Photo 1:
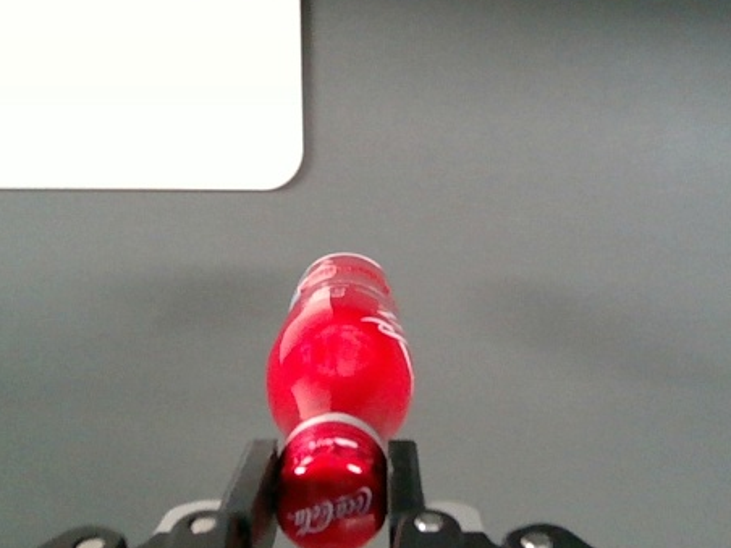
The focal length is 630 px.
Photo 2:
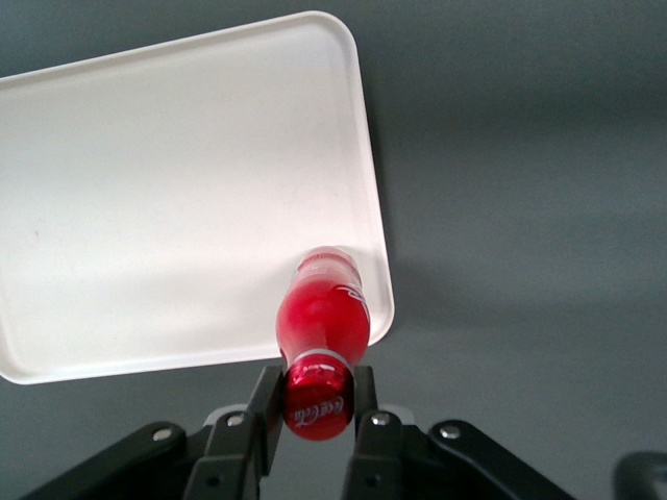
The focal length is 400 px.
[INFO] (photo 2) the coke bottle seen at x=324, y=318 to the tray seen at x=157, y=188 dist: 22.1 cm.
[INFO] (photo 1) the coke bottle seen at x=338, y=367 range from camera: 16.9 cm.
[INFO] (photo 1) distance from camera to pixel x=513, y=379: 53.6 cm.
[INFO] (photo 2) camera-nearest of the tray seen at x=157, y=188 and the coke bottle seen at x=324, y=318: The coke bottle.
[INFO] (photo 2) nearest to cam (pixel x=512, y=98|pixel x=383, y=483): Pixel x=383, y=483.
